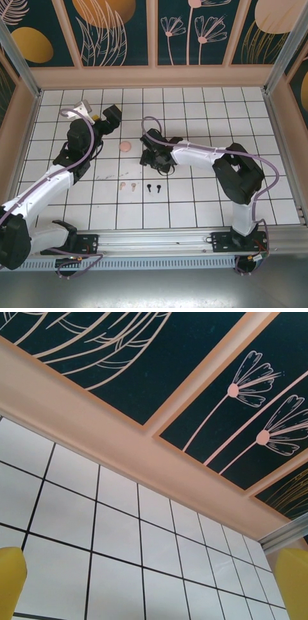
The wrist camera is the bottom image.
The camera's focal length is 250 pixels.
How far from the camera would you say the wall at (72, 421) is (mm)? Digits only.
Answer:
499
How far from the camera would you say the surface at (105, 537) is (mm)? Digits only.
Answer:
423
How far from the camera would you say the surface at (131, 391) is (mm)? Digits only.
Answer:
468
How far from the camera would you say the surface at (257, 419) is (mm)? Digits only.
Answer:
538
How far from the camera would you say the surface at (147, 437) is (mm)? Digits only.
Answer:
541
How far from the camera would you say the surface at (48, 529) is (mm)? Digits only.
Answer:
364
